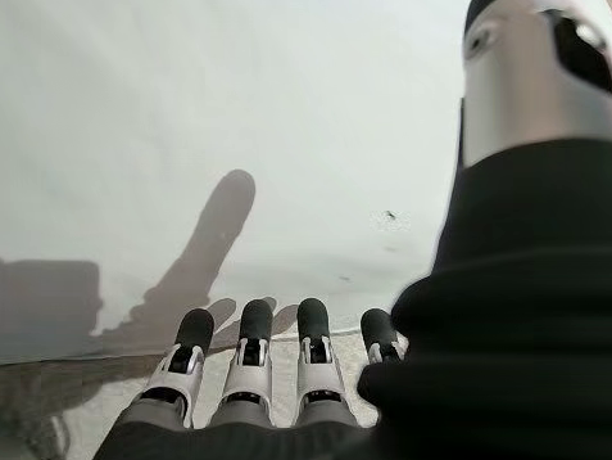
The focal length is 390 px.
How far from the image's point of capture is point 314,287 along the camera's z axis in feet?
0.611

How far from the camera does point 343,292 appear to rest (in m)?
0.193

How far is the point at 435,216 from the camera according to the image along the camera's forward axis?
211 millimetres

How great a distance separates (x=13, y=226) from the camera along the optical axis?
0.448 ft

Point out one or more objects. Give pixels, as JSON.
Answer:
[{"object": "duvet", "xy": [199, 71]}]

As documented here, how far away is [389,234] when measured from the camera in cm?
19.8
